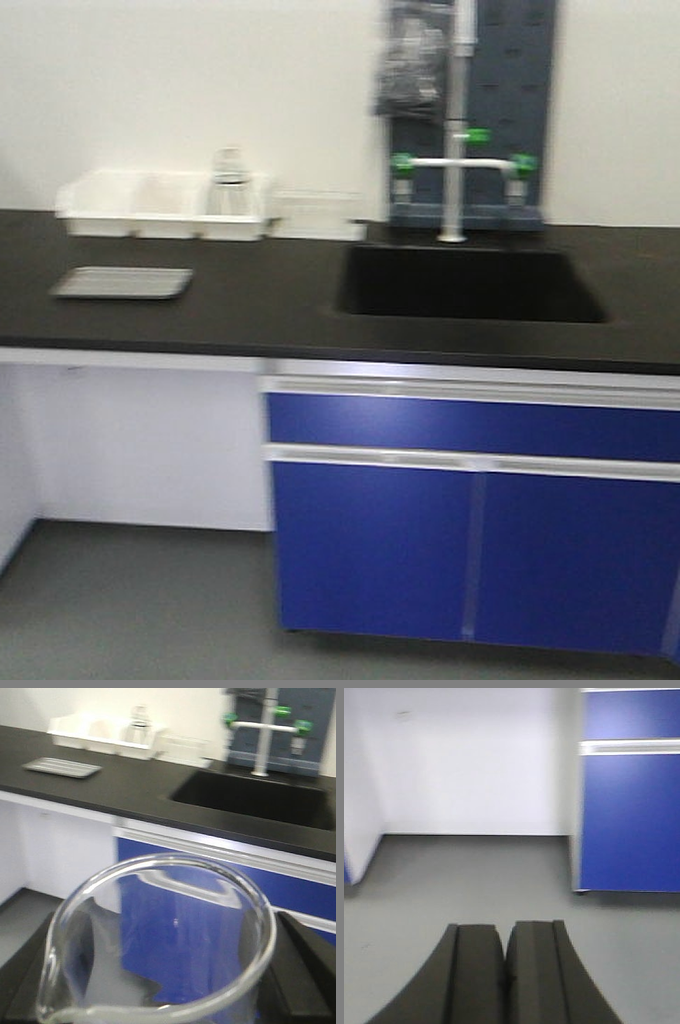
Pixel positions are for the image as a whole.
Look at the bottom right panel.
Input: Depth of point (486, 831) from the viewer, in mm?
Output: 1614
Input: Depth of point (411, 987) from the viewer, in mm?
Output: 90
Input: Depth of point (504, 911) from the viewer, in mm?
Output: 1355
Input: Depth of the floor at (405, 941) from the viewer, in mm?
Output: 1275
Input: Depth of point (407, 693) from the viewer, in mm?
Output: 1307
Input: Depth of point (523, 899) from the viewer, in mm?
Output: 1391
